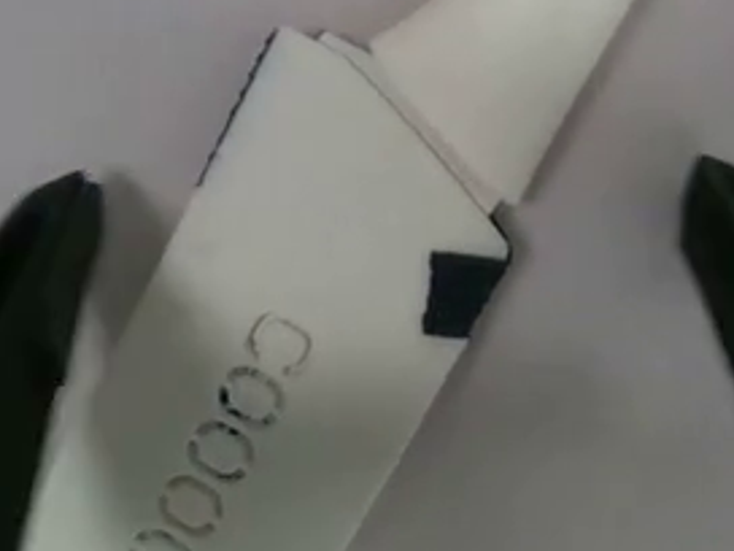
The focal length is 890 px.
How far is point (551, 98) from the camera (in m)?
0.12
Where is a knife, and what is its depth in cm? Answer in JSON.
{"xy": [330, 268], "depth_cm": 11.9}
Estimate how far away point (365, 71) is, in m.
0.12
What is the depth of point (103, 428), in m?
0.13
